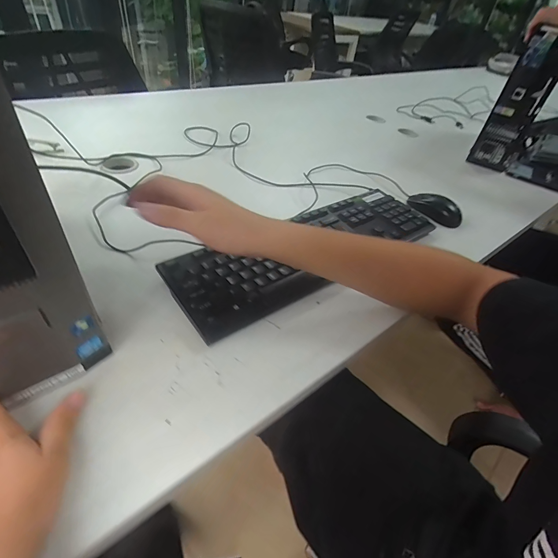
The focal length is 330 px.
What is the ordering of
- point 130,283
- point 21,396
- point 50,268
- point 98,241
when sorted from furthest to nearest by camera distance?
1. point 98,241
2. point 130,283
3. point 21,396
4. point 50,268

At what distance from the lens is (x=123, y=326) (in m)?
0.365

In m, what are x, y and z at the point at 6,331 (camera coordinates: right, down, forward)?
(-0.201, 0.039, 0.240)

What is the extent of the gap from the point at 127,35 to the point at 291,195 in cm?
230.1

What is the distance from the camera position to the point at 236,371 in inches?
13.50

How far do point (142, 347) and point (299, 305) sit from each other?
0.622ft

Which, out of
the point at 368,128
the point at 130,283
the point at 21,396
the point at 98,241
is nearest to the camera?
the point at 21,396

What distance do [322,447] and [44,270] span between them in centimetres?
43.4

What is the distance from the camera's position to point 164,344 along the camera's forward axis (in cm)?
35.3

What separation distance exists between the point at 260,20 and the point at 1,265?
1.547 m

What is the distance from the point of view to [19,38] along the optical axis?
1.562 meters

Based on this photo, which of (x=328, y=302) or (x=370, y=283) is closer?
(x=370, y=283)

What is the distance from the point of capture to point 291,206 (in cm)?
63.4

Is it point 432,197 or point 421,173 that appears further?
point 421,173

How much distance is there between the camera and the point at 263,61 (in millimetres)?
1501

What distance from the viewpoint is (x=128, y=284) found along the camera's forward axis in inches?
16.27

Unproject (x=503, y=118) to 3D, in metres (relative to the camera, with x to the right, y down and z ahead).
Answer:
(0.558, -0.399, 0.811)

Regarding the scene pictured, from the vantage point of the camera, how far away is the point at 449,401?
1222mm

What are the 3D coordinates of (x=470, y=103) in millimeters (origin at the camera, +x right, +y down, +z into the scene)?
(750, -688, 1275)

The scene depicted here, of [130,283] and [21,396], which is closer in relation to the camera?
[21,396]

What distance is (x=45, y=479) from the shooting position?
22.8 centimetres

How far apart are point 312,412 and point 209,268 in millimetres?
276

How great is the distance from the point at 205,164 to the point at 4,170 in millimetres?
540
